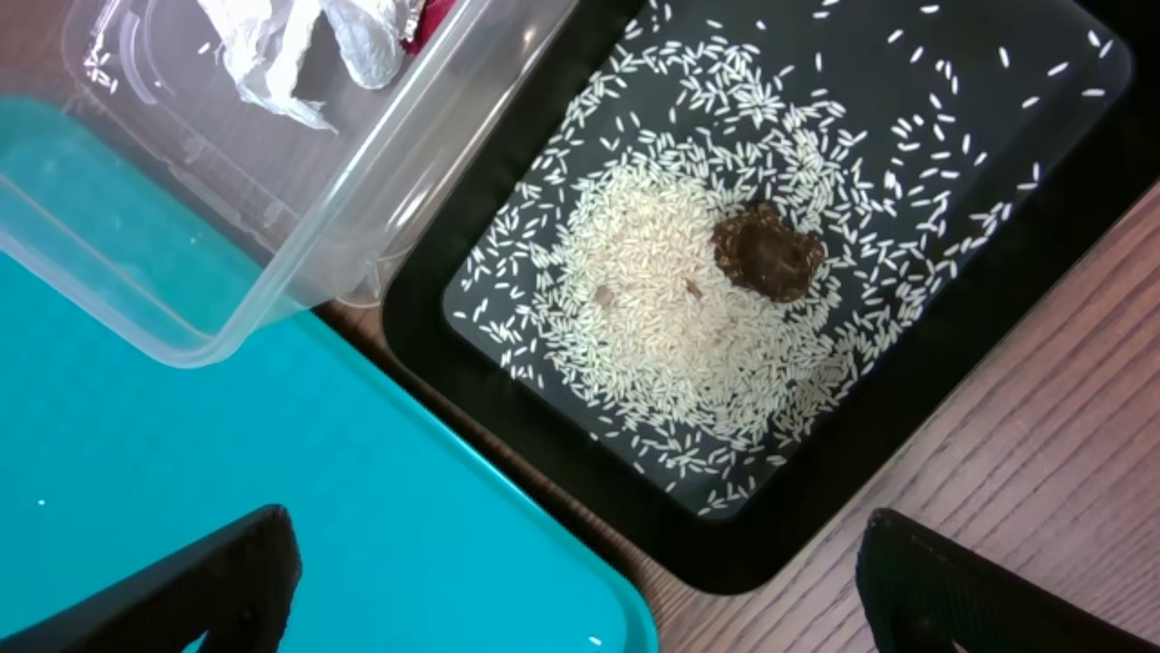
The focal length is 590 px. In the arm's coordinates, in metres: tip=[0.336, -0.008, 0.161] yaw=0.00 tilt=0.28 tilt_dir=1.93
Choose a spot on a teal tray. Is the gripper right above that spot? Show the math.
Teal tray: pixel (151, 450)
Where the gripper would land: (615, 342)
Gap right in the image ~ -0.235 m
Gap up in the image ~ -0.064 m
Image right, in the arm's axes = (cos(yaw), sin(yaw)) = (cos(0.00), sin(0.00)) = (1.000, 0.000)
Image up, in the arm's axes = (-sin(yaw), cos(yaw)) = (0.000, 1.000)
Move = gap right * image right + gap up * image up = -0.235 * (1.000, 0.000) + (-0.064) * (0.000, 1.000) = (-0.235, -0.064) m
Goal = tip + move = (0.336, -0.008) + (-0.235, -0.064) = (0.101, -0.072) m
Length of the move = sqrt((-0.235)**2 + (-0.064)**2) = 0.244 m
Lined up (within 0.02 m)? 0.244 >= 0.02, so no
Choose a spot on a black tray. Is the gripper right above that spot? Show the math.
Black tray: pixel (727, 554)
Where the gripper would land: (615, 342)
Gap right in the image ~ 0.052 m
Gap up in the image ~ -0.092 m
Image right, in the arm's axes = (cos(yaw), sin(yaw)) = (cos(0.00), sin(0.00)) = (1.000, 0.000)
Image up, in the arm's axes = (-sin(yaw), cos(yaw)) = (0.000, 1.000)
Move = gap right * image right + gap up * image up = 0.052 * (1.000, 0.000) + (-0.092) * (0.000, 1.000) = (0.052, -0.092) m
Goal = tip + move = (0.336, -0.008) + (0.052, -0.092) = (0.388, -0.100) m
Length of the move = sqrt(0.052**2 + (-0.092)**2) = 0.106 m
Lined up (within 0.02 m)? 0.106 >= 0.02, so no
